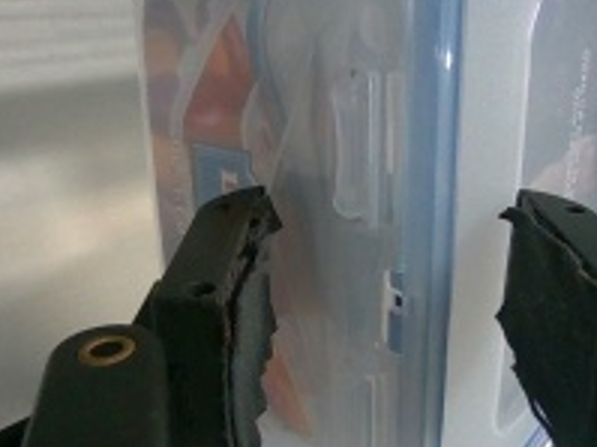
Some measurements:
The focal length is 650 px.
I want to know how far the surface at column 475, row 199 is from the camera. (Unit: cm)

about 9.5 cm

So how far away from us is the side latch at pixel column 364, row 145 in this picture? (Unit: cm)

about 8.7 cm

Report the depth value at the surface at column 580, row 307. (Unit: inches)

about 3.0 in

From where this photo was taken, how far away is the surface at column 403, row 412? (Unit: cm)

about 9.6 cm

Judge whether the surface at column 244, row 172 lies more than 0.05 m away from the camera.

yes

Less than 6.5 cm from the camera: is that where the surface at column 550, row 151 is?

no

